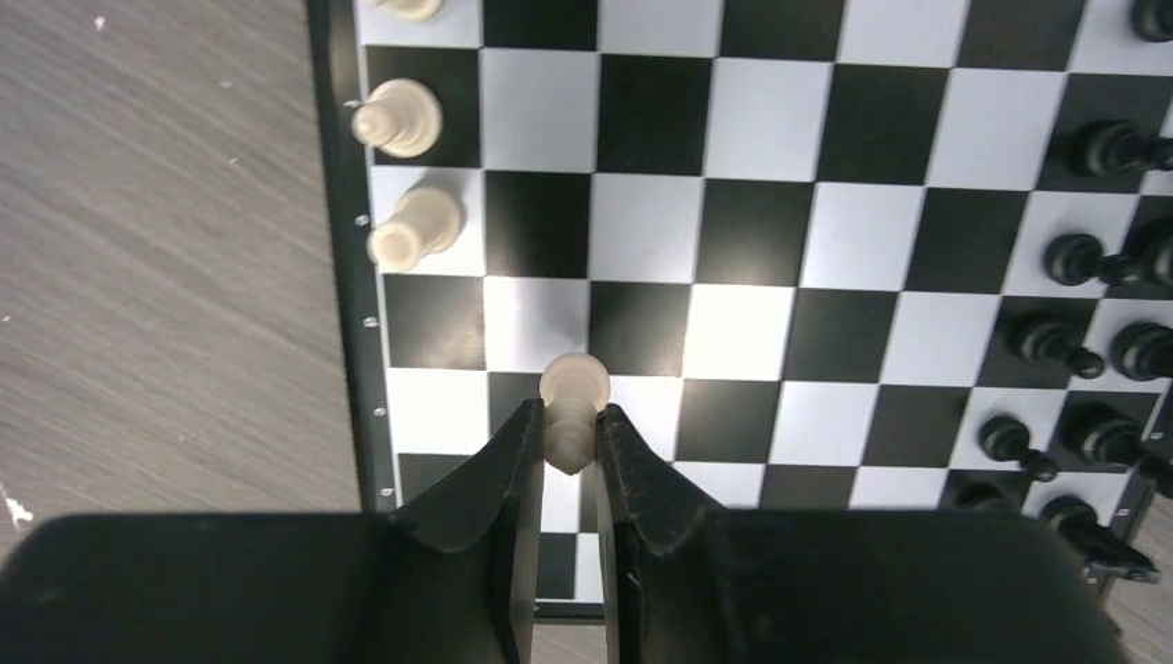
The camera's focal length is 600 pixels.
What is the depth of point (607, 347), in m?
0.190
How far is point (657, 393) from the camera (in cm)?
19.6
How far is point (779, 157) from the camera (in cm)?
16.9
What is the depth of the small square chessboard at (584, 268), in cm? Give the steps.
Actual size ≈ 21.5 cm
Opposite edges: (336, 268), (1042, 268)
Size in the image = 1042 − 336 = 706 px
Distance from the camera = focal length × actual size / size in the image = 600 × 21.5 / 706 = 18.3 cm
